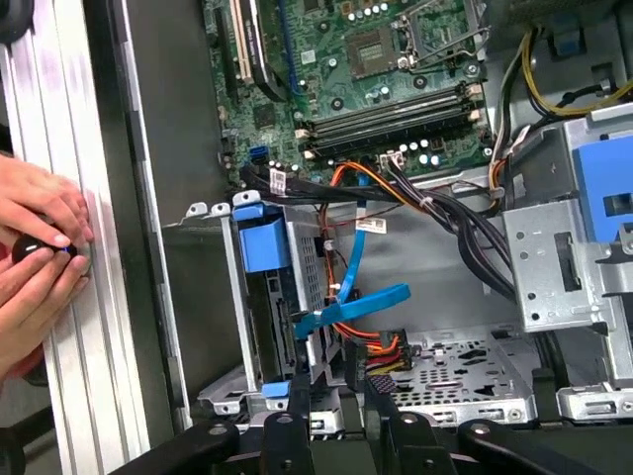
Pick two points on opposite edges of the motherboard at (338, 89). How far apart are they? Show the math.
Physical size ≈ 24.8 cm
Edge pixels: (216, 93), (481, 85)
Size in pixels = sqrt((481 - 216)^2 + (93 - 85)^2) = 265 px
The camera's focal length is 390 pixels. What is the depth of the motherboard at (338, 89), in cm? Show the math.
Depth = focal length * physical size / size in pixels = 390 * 24.8 / 265 = 36.5 cm
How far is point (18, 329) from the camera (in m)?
0.402
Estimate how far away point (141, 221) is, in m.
0.236
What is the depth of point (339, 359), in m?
0.298
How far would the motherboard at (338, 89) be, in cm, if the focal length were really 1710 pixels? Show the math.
Depth = focal length * physical size / size in pixels = 1710 * 24.8 / 265 = 160.0 cm
